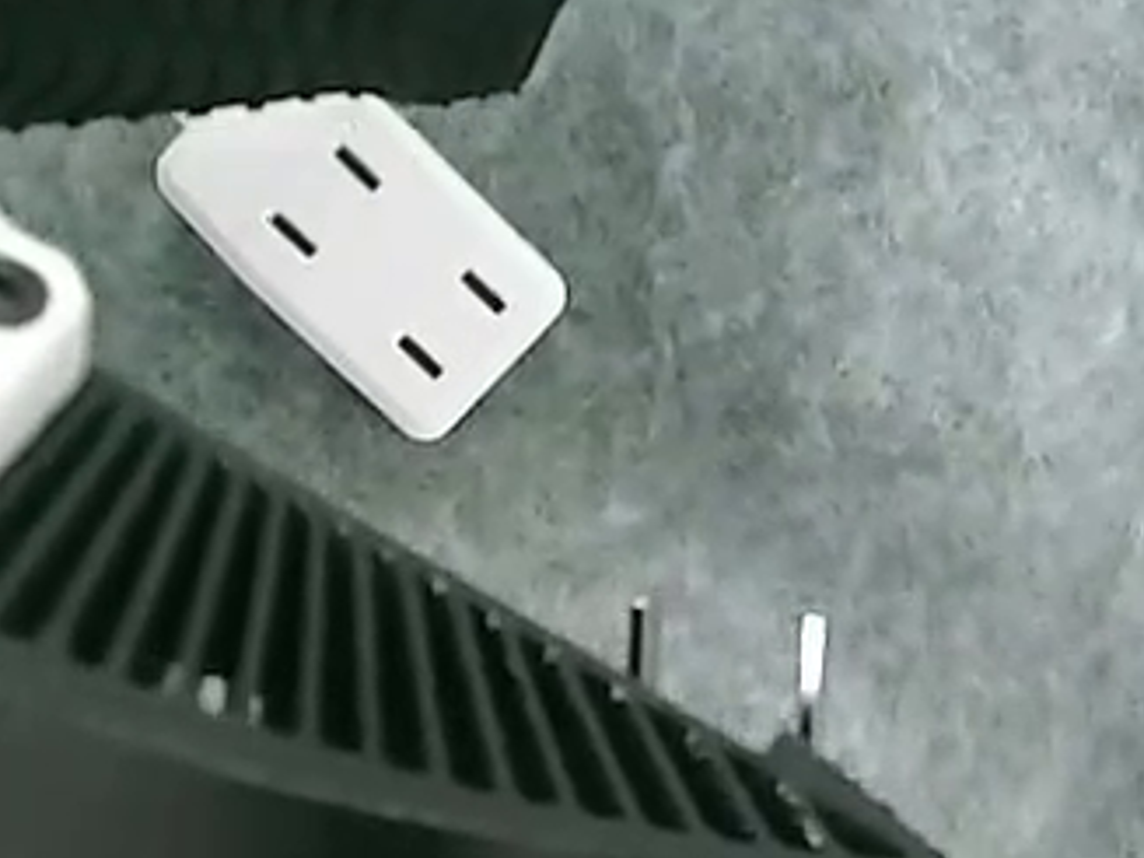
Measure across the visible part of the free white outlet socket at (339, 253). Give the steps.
Real span: about 3.0 cm
Opposite edges: (277, 316), (438, 155)
Span in pixels = sqrt((438 - 277)^2 + (316 - 155)^2) = 228 px
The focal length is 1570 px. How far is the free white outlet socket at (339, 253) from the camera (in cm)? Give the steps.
Distance from the camera = focal length * real span / span in pixels = 1570 * 3.0 / 228 = 20.7 cm
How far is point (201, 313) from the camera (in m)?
0.225
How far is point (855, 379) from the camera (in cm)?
24.4
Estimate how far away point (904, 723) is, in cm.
25.6
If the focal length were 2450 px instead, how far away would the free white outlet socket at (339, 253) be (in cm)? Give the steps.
Distance from the camera = focal length * real span / span in pixels = 2450 * 3.0 / 228 = 32.2 cm
